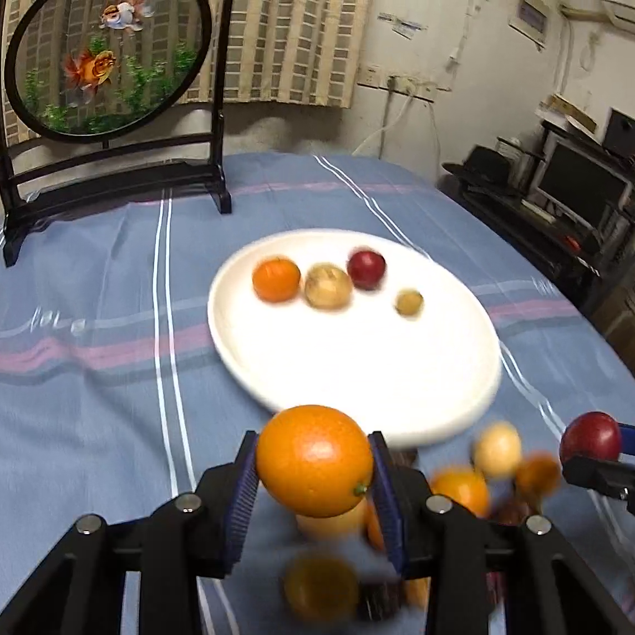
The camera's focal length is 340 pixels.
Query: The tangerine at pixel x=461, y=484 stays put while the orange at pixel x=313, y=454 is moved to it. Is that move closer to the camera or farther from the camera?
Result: farther
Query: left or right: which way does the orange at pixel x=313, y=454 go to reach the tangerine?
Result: right
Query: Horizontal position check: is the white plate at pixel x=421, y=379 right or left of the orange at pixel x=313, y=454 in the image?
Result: right
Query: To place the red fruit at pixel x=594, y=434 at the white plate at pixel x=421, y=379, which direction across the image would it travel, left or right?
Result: left
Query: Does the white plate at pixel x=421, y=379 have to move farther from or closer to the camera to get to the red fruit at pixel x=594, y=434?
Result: closer
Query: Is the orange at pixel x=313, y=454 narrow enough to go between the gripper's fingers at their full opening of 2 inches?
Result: yes
